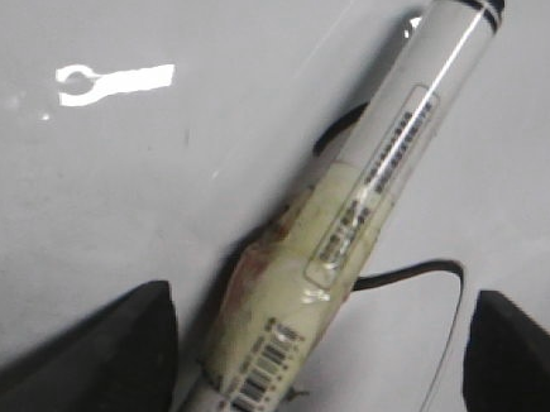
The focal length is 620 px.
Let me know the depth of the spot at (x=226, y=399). 0.11m
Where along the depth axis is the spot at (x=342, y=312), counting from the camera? 0.15m
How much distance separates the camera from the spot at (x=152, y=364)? 0.10m
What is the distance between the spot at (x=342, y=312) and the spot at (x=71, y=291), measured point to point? 0.07m
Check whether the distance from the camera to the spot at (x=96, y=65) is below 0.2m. yes
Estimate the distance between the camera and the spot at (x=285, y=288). 0.11m
